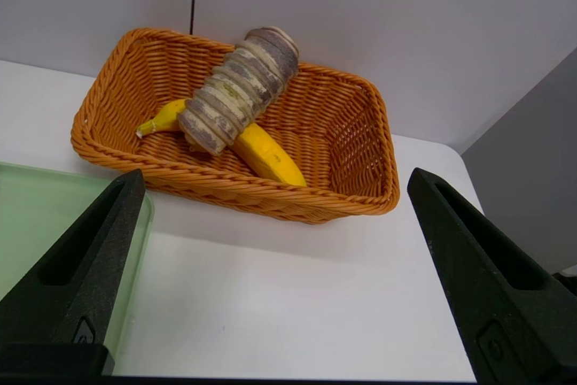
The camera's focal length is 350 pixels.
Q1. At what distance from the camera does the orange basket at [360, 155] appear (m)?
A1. 0.380 meters

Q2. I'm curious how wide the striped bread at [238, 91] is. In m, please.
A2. 0.064 meters

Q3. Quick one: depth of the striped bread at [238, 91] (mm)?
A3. 342 millimeters

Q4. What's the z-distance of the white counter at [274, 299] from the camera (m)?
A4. 0.325 meters

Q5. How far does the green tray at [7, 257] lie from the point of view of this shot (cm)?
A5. 30.0 centimeters

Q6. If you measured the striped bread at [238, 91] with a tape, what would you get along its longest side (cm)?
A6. 15.4 centimeters

